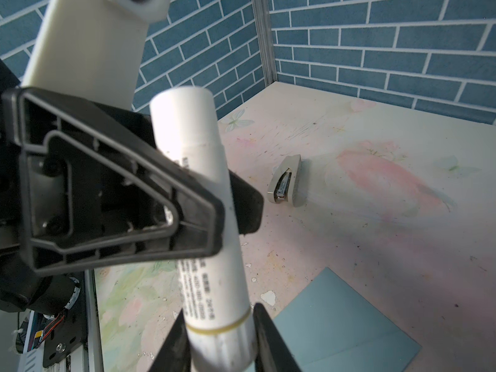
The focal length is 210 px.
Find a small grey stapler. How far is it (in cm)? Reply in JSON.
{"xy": [281, 191], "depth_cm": 38.0}
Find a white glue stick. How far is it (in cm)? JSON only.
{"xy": [213, 285], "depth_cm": 6.4}
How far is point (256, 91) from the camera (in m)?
0.775
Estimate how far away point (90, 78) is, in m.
0.092
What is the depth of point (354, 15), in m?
0.455
